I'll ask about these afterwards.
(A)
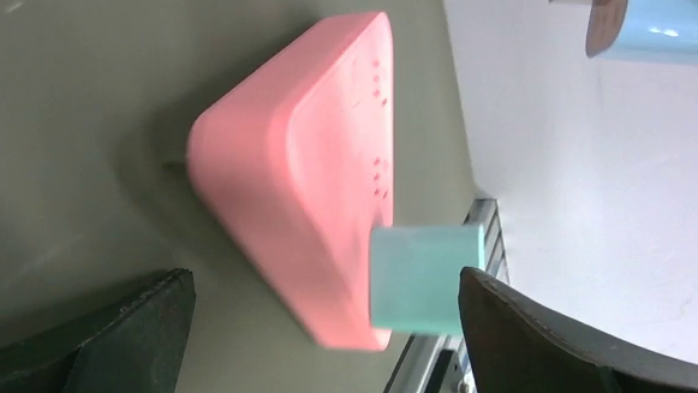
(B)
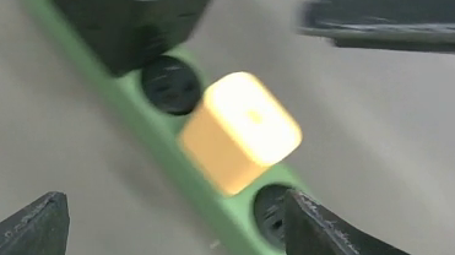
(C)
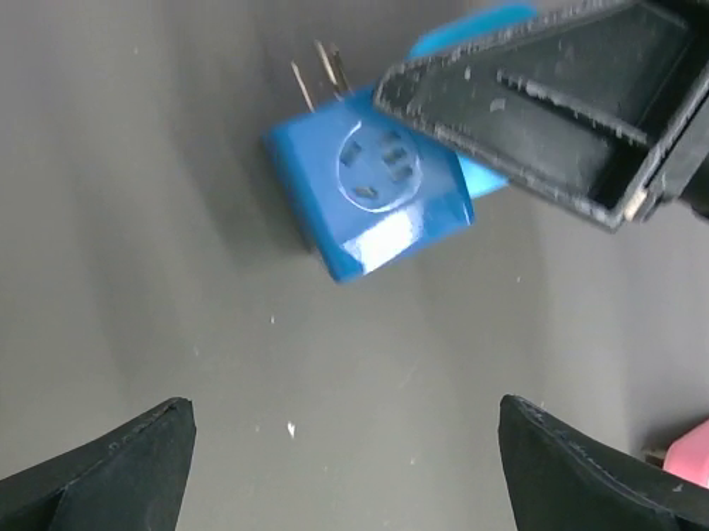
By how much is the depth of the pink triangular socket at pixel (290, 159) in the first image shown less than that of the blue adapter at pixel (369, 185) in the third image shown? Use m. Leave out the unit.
0.058
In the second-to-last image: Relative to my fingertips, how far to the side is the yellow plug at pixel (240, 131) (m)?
right by 0.029
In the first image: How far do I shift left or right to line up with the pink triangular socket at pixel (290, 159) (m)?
left by 0.009
